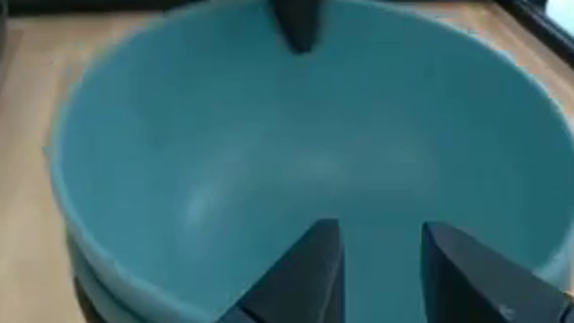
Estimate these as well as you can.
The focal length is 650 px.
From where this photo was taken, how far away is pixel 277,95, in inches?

approx. 8.9 in

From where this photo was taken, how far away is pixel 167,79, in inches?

approx. 7.9 in

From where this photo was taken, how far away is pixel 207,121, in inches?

approx. 8.4 in

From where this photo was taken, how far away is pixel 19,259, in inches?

approx. 16.0 in

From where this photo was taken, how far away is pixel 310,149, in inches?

approx. 9.0 in

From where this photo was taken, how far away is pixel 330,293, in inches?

approx. 3.1 in

